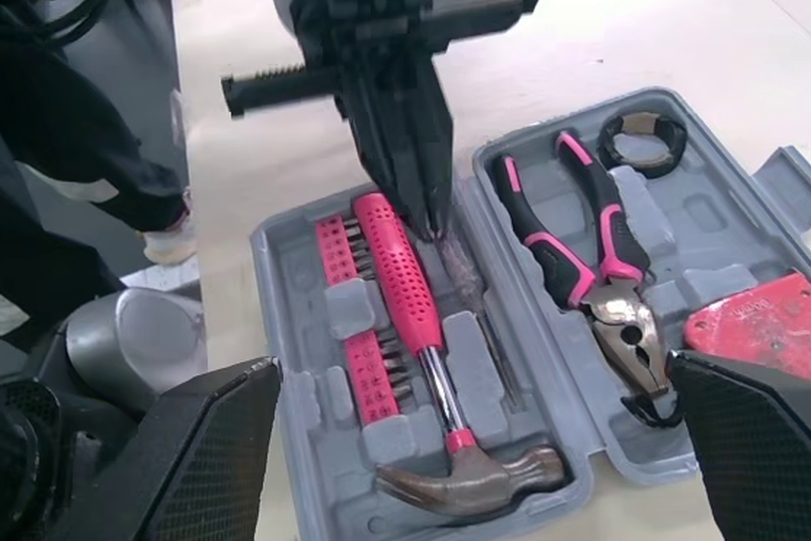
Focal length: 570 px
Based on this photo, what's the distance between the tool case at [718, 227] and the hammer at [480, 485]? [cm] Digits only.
16.6
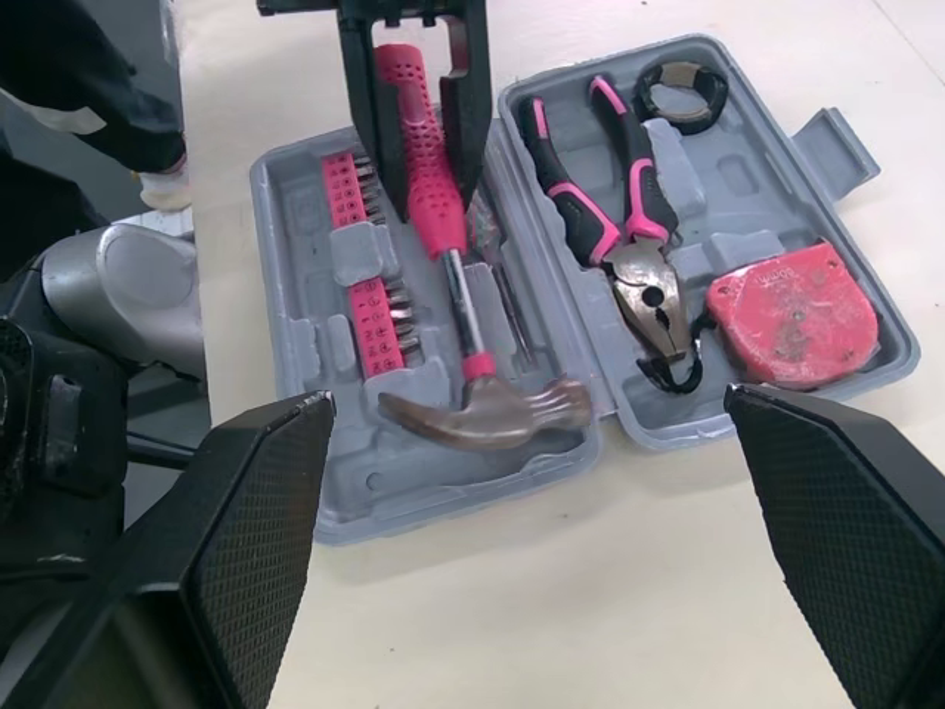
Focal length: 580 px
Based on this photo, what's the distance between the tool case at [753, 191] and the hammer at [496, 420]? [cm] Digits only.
16.4
